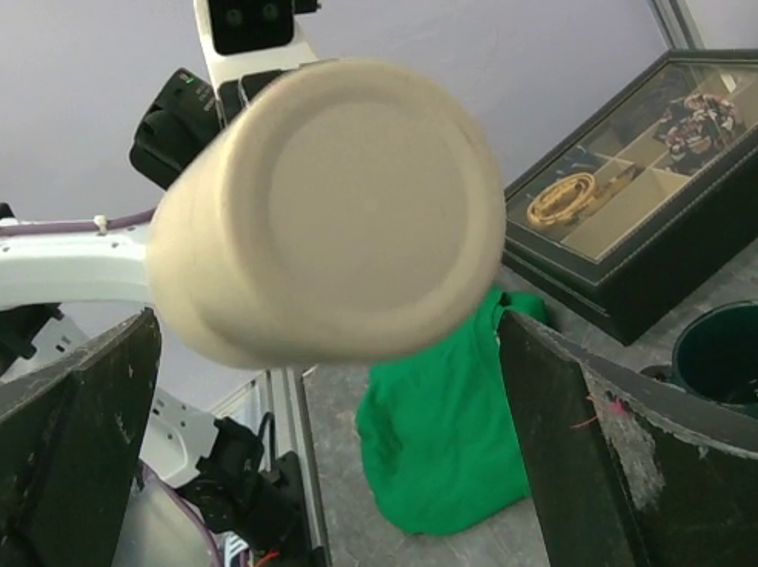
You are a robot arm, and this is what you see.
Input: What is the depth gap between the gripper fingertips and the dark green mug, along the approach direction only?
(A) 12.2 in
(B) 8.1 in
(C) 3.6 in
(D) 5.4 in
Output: D
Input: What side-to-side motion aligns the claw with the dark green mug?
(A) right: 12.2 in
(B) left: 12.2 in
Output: A
